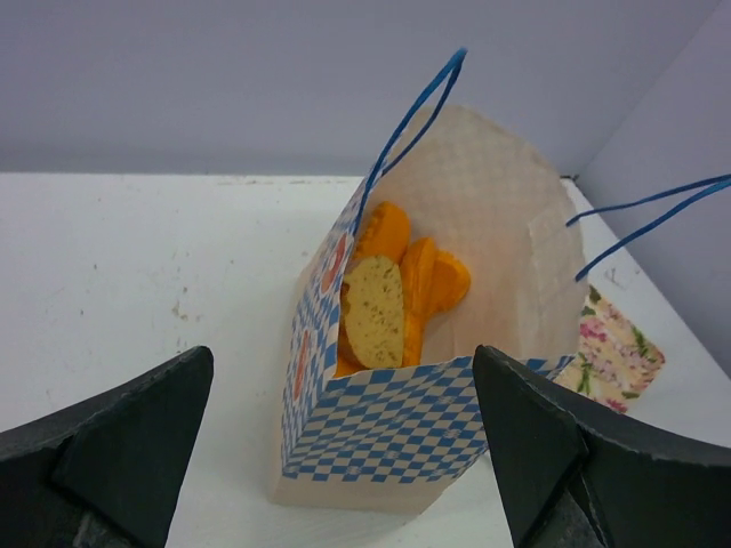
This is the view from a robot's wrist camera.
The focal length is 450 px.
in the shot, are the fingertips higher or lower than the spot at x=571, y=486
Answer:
Higher.
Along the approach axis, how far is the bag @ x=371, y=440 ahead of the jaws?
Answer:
About 37 mm.
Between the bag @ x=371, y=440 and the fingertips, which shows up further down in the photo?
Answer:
The bag @ x=371, y=440.
